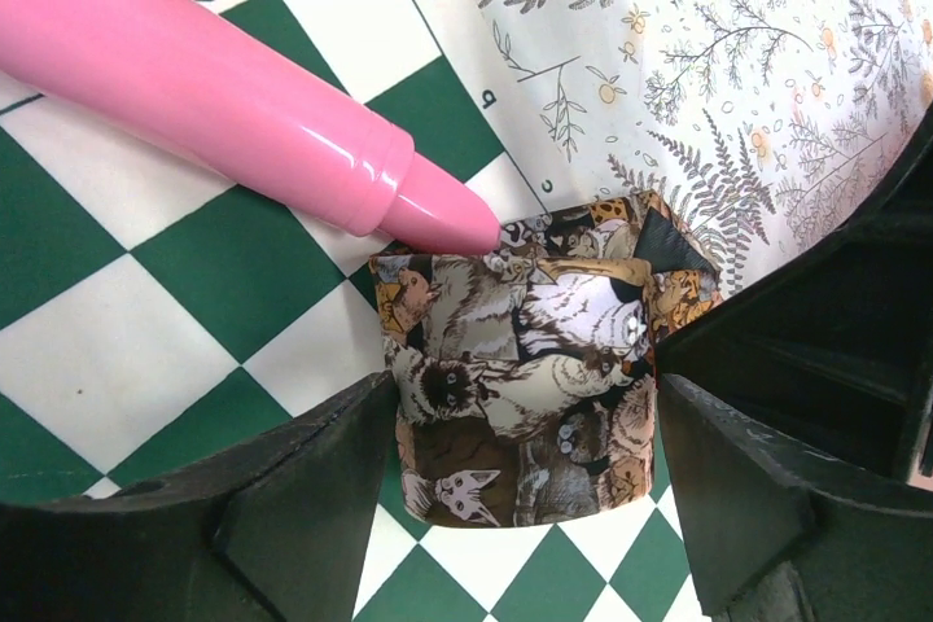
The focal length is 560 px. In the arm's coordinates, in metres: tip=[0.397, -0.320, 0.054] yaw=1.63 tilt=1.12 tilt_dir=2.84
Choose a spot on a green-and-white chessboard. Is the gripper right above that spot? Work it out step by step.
Green-and-white chessboard: pixel (180, 320)
Where the gripper would land: (524, 387)
Error right in the picture ≈ -0.077 m
Error up in the picture ≈ 0.017 m
Picture right, in the arm's axes = (cos(yaw), sin(yaw)) = (cos(1.63), sin(1.63)) = (-0.059, 0.998)
Picture up, in the arm's axes = (-sin(yaw), cos(yaw)) = (-0.998, -0.059)
Move = error right · picture right + error up · picture up = -0.077 · (-0.059, 0.998) + 0.017 · (-0.998, -0.059) = (-0.012, -0.078) m
New position = tip + move = (0.397, -0.320) + (-0.012, -0.078) = (0.385, -0.398) m
Distance to move = √((-0.012)² + (-0.078)²) = 0.079 m
Lined up (within 0.02 m)? 0.079 ≥ 0.02, so no
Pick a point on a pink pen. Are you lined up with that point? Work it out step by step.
Pink pen: pixel (150, 61)
Where the gripper would land: (524, 387)
Error right in the picture ≈ -0.087 m
Error up in the picture ≈ 0.065 m
Picture right, in the arm's axes = (cos(yaw), sin(yaw)) = (cos(1.63), sin(1.63)) = (-0.059, 0.998)
Picture up, in the arm's axes = (-sin(yaw), cos(yaw)) = (-0.998, -0.059)
Move = error right · picture right + error up · picture up = -0.087 · (-0.059, 0.998) + 0.065 · (-0.998, -0.059) = (-0.060, -0.091) m
New position = tip + move = (0.397, -0.320) + (-0.060, -0.091) = (0.337, -0.411) m
Distance to move = √((-0.060)² + (-0.091)²) = 0.109 m
Lined up (within 0.02 m)? 0.109 ≥ 0.02, so no
